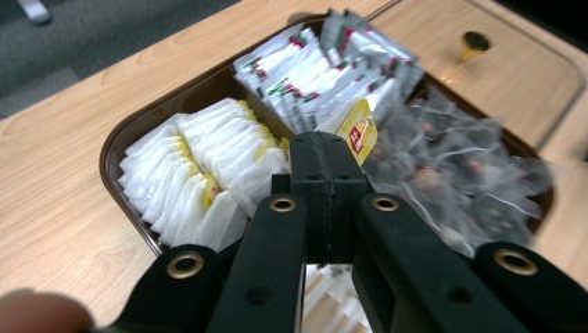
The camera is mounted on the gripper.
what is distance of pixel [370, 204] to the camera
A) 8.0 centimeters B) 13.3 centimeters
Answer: A
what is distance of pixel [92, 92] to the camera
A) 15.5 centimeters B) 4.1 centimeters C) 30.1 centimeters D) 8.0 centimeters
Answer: C
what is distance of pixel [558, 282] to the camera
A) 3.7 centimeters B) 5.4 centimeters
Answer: B
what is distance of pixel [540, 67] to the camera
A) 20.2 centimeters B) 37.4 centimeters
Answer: B
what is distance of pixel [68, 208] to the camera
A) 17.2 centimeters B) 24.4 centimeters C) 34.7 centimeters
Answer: B
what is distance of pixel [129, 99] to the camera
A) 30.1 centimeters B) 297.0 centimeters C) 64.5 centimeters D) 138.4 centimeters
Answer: A
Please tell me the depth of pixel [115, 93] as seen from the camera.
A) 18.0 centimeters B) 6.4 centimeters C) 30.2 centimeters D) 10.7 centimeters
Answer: C
